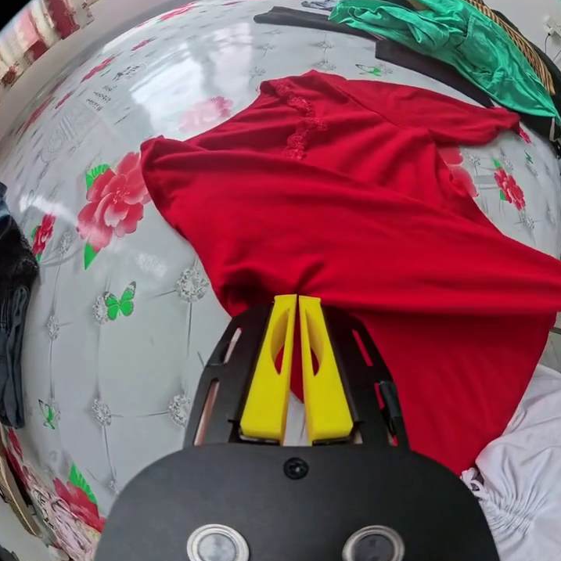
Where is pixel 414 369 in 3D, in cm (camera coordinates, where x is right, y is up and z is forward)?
(10.5, -6.9, 14.3)

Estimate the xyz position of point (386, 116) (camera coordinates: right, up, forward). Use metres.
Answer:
(0.116, 0.190, 0.194)

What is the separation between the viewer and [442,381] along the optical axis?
0.138 meters

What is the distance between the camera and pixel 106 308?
0.574ft

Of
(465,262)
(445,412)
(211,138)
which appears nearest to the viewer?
(445,412)

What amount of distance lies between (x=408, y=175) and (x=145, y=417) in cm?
33.2

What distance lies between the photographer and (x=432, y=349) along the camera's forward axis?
0.480 ft

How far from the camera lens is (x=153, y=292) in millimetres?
175

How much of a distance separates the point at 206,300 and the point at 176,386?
3.01 inches

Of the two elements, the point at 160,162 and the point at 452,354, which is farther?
the point at 160,162

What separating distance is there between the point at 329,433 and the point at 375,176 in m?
0.202

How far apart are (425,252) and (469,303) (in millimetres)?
61

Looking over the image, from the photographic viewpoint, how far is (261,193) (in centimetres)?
17.5

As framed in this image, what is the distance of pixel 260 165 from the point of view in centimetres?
17.9

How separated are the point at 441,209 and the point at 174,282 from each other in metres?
0.247

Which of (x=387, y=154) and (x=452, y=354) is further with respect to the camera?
(x=387, y=154)

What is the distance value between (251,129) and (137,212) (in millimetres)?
139

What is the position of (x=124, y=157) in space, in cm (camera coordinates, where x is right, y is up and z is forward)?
(-19.6, 15.3, 21.2)

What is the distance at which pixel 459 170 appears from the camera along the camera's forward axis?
18.5 cm

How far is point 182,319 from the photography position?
0.169 m

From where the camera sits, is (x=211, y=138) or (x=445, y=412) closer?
(x=445, y=412)

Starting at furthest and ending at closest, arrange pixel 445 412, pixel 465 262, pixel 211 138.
pixel 211 138
pixel 465 262
pixel 445 412

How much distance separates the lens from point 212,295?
6.75 inches
